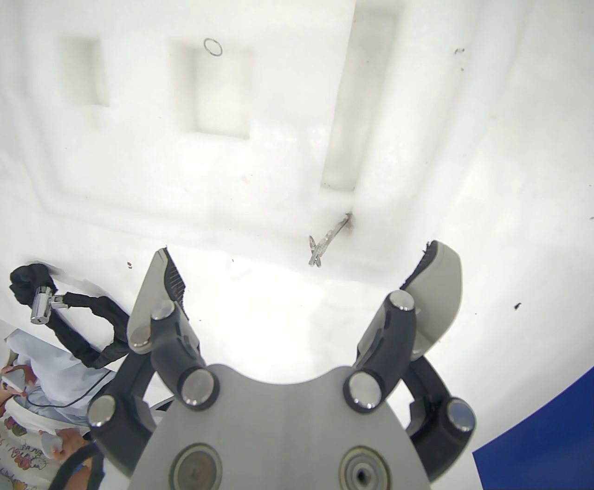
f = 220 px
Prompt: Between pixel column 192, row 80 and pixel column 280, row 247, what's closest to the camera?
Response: pixel column 192, row 80

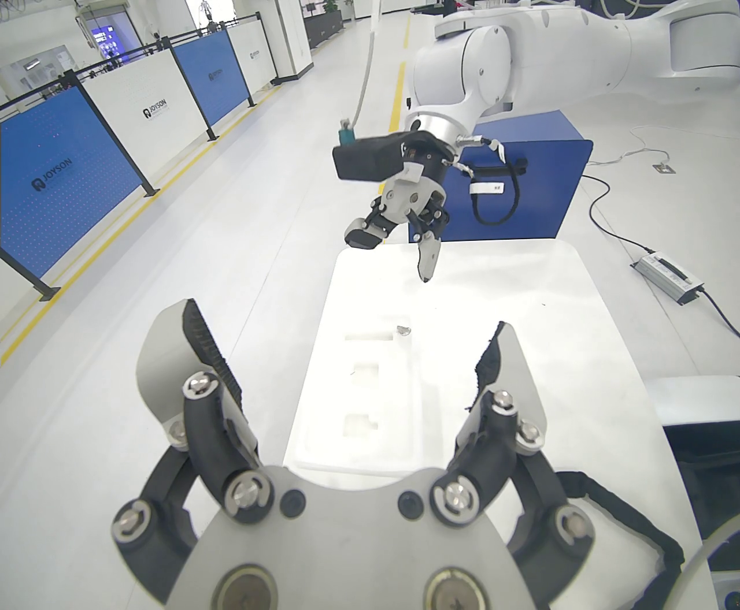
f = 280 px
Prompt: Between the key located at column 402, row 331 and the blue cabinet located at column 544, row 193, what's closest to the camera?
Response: key

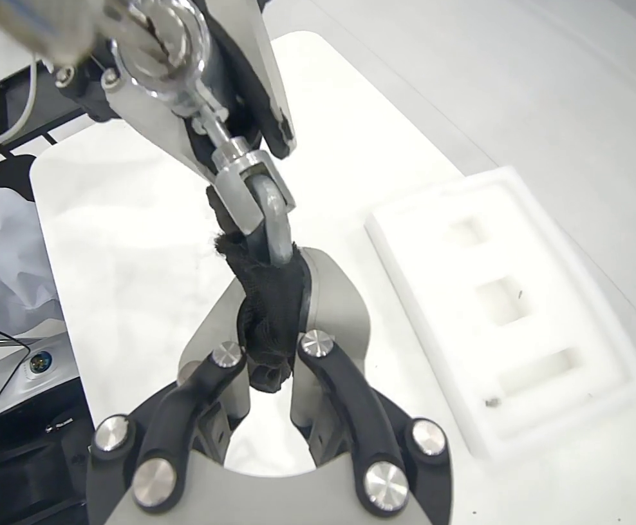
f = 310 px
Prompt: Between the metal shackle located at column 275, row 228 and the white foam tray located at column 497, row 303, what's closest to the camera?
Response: metal shackle

